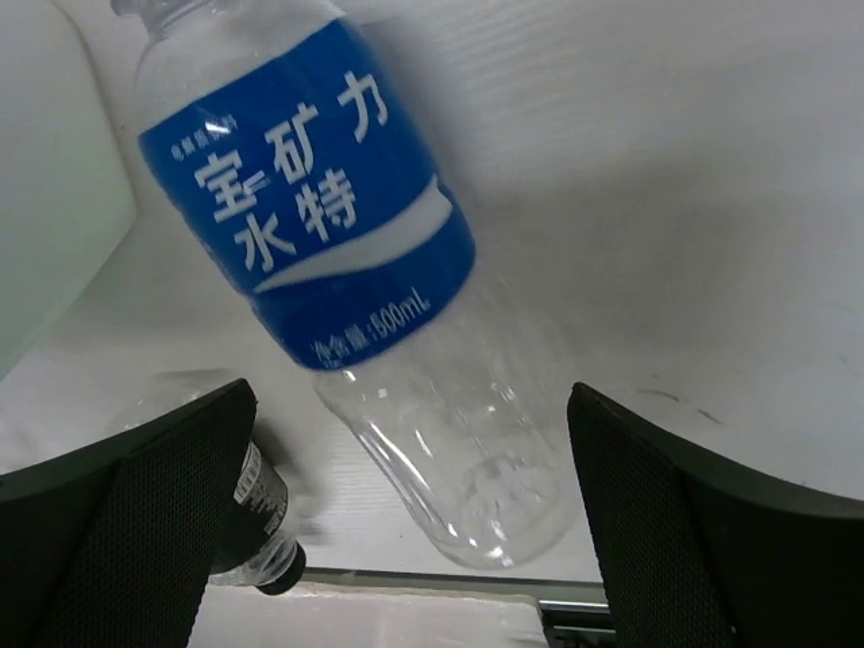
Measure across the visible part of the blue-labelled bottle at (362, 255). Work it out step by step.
Real size ≈ 5.7 cm
Edges: (258, 318), (454, 200)
Size in pixels = √((454 − 258)² + (318 − 200)²) = 229 px
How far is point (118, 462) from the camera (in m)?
0.087
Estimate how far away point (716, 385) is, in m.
0.189
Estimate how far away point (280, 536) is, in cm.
26.9
